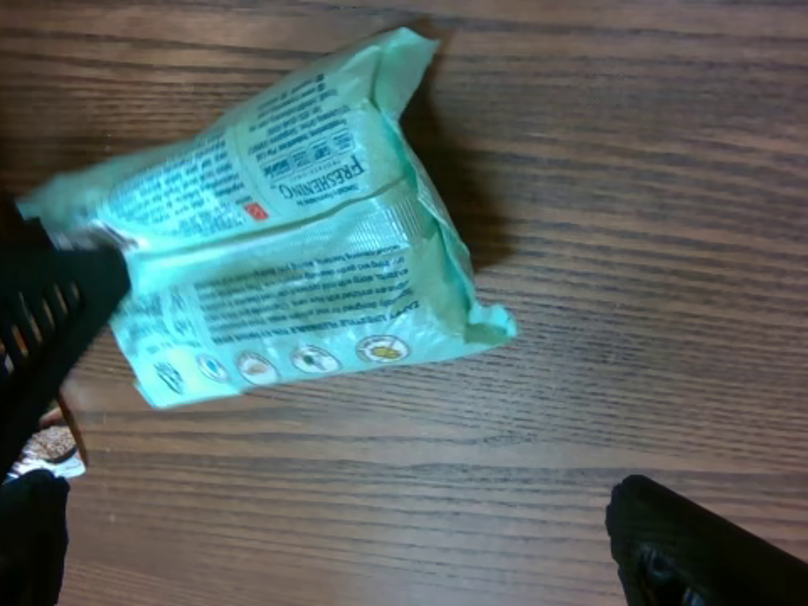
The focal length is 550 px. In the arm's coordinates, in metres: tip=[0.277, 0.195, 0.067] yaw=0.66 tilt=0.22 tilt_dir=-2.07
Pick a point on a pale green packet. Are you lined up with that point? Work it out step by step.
Pale green packet: at (275, 219)
Where the gripper would land: (387, 354)
Offset right in the image ≈ -0.029 m
Offset up in the image ≈ 0.031 m
Image right, in the arm's axes = (cos(yaw), sin(yaw)) = (cos(0.66), sin(0.66)) = (0.790, 0.613)
Image up, in the arm's axes = (-sin(yaw), cos(yaw)) = (-0.613, 0.790)
Move = offset right * image right + offset up * image up = -0.029 * (0.790, 0.613) + 0.031 * (-0.613, 0.790) = (-0.042, 0.007) m
Target = tip + move = (0.277, 0.195) + (-0.042, 0.007) = (0.235, 0.202) m
Length of the move = sqrt((-0.042)^2 + 0.007^2) = 0.043 m
Lined up (within 0.02 m)? 0.043 >= 0.02, so no
